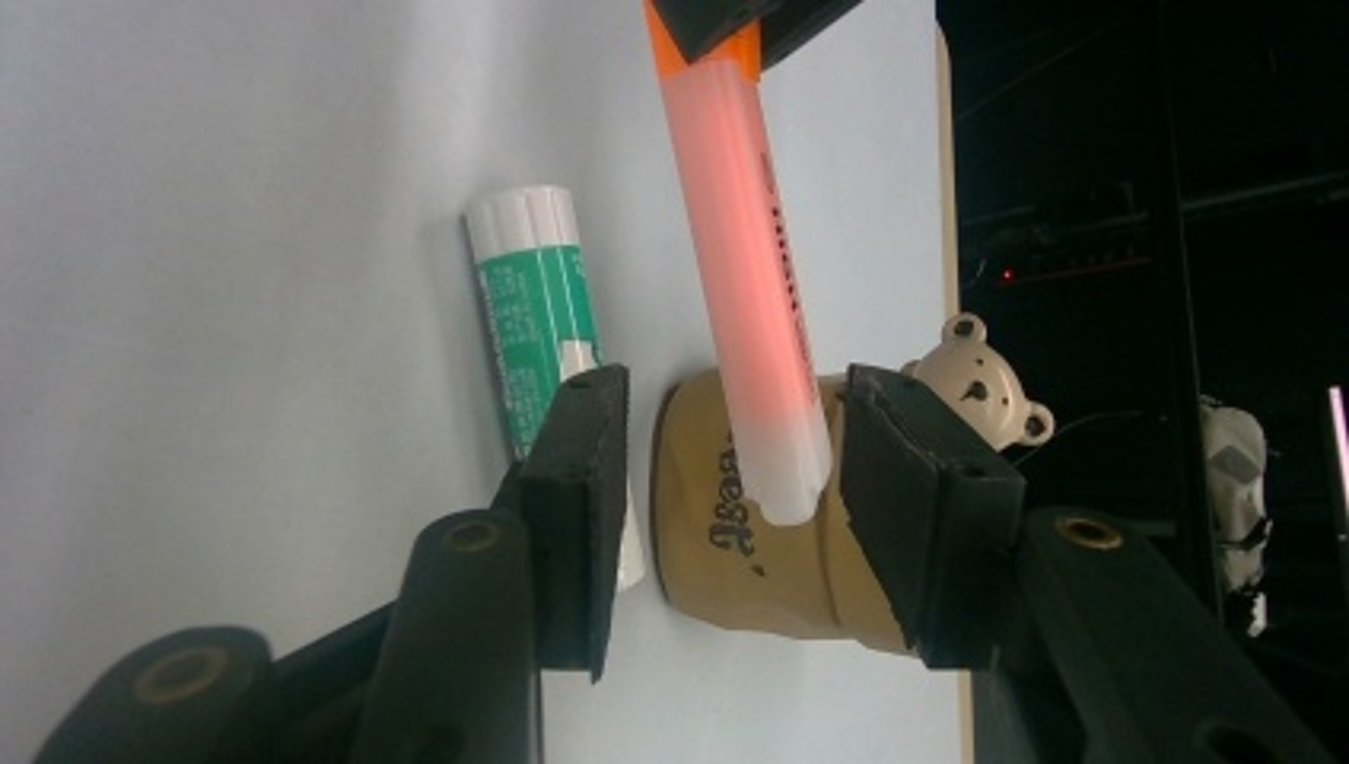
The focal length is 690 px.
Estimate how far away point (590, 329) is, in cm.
16.2
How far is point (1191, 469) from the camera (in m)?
0.926
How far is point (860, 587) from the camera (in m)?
0.163
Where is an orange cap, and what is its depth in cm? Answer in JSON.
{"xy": [736, 49], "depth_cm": 11.0}
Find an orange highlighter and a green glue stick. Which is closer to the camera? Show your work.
Orange highlighter: at (711, 87), depth: about 10.9 cm
Green glue stick: at (523, 218), depth: about 15.3 cm
Depths: 10.9 < 15.3
Closer: orange highlighter
